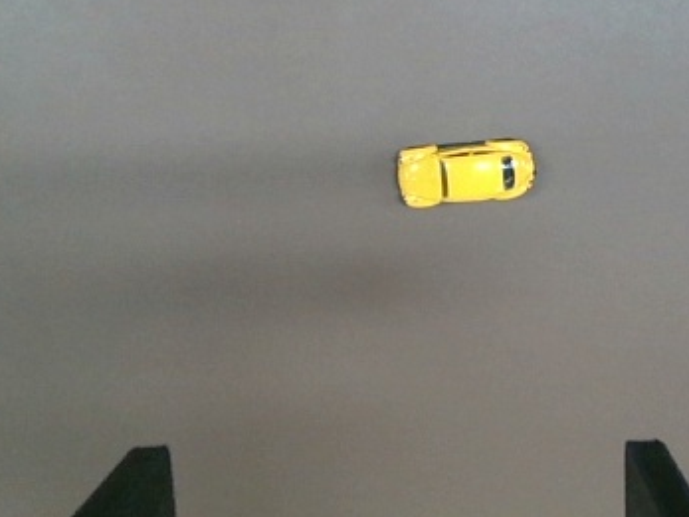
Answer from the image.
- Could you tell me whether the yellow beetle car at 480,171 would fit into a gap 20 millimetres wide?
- no
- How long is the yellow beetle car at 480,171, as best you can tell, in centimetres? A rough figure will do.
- That's around 11 centimetres.
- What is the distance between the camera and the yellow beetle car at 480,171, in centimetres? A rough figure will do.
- Close to 58 centimetres.
